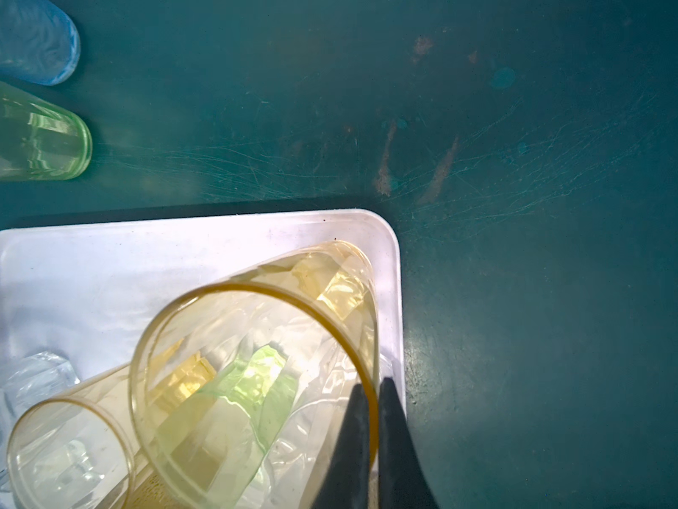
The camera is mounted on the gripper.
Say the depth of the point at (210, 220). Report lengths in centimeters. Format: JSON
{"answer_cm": 26.1}

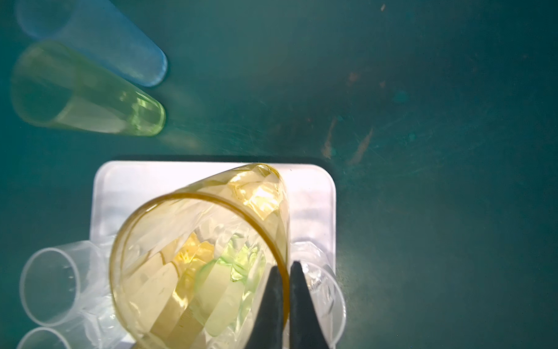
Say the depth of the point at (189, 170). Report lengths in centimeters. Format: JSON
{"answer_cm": 32.6}

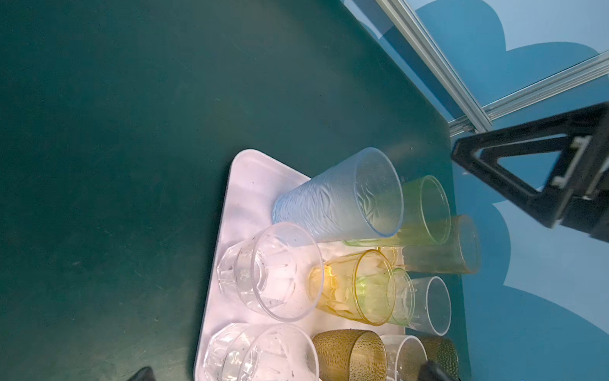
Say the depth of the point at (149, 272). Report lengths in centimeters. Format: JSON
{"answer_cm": 22.2}

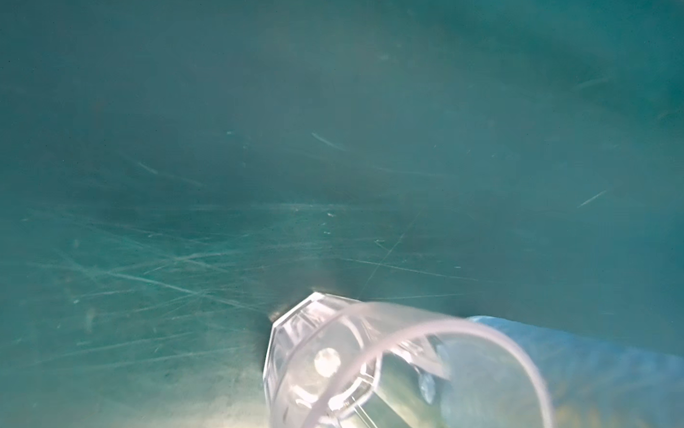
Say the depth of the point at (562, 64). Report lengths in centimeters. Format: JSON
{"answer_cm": 22.0}

